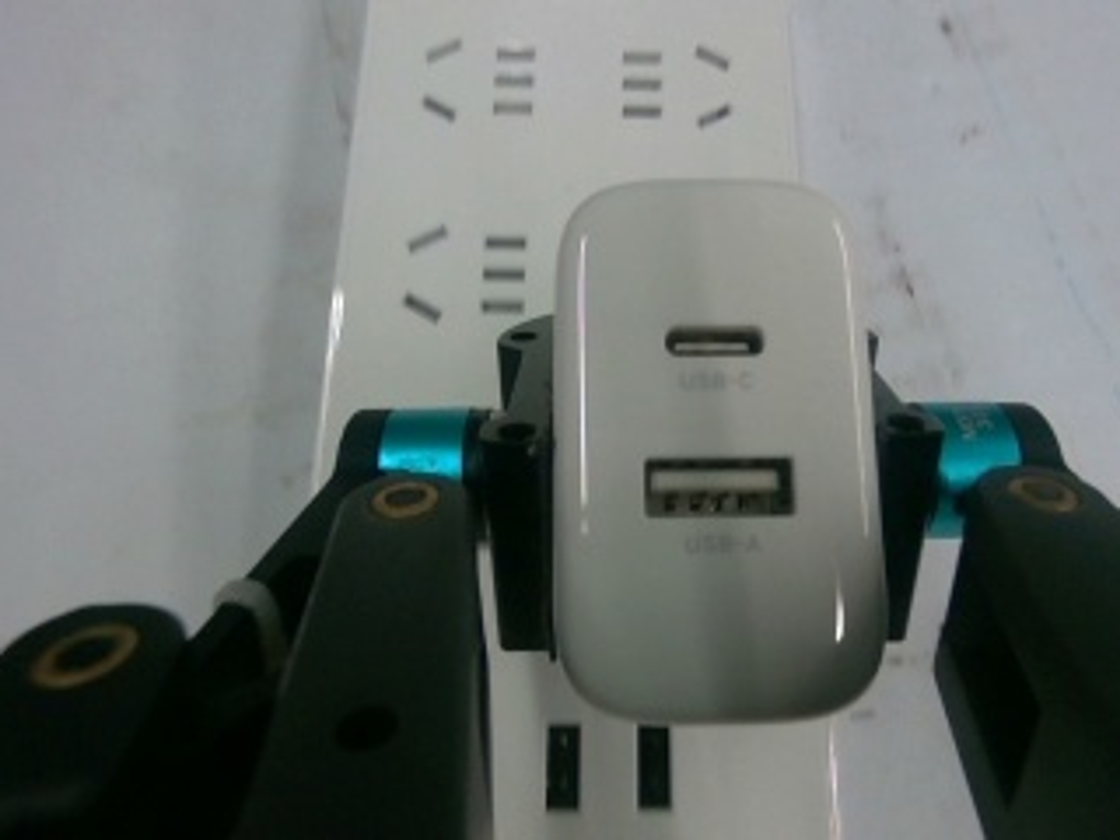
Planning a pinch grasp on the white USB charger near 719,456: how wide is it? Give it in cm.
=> About 3 cm.
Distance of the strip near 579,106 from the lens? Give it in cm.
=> 15 cm, roughly.
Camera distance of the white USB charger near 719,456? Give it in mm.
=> The camera is 81 mm from the white USB charger near 719,456.
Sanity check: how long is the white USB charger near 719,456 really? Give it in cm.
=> Roughly 6 cm.
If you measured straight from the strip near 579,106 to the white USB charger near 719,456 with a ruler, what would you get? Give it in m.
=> About 0.10 m.
